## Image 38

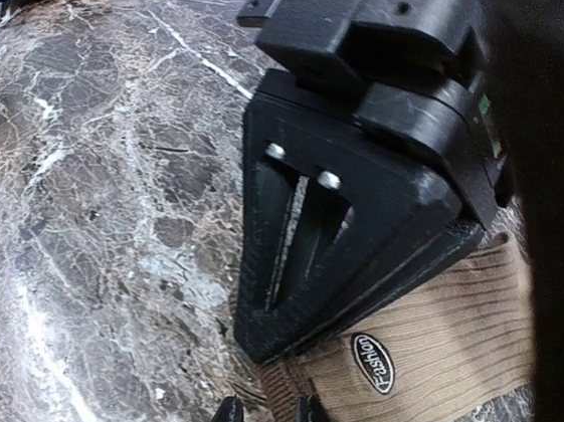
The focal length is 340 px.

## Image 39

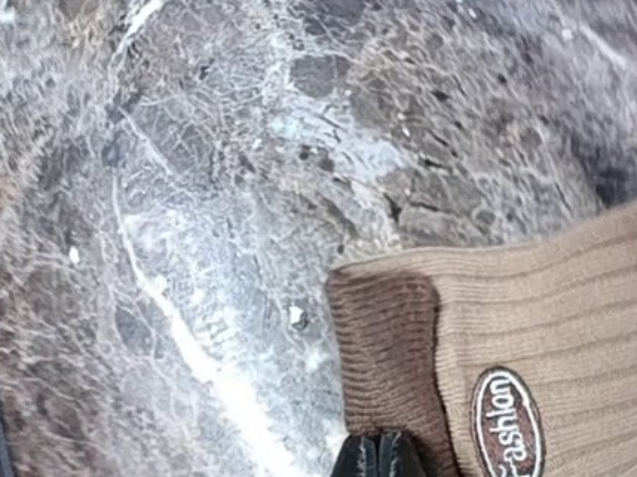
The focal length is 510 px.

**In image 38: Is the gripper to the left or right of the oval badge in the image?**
left

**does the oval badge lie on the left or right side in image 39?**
right

